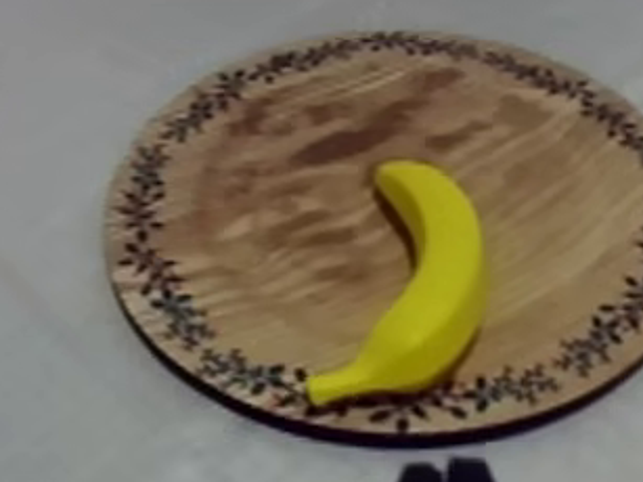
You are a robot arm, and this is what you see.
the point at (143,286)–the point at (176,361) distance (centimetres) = 4.9
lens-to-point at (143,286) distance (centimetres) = 36.3
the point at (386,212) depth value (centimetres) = 40.2
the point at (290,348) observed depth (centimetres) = 33.5
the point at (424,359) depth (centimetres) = 30.1
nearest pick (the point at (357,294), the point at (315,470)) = point at (315,470)
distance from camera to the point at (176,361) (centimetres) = 32.9
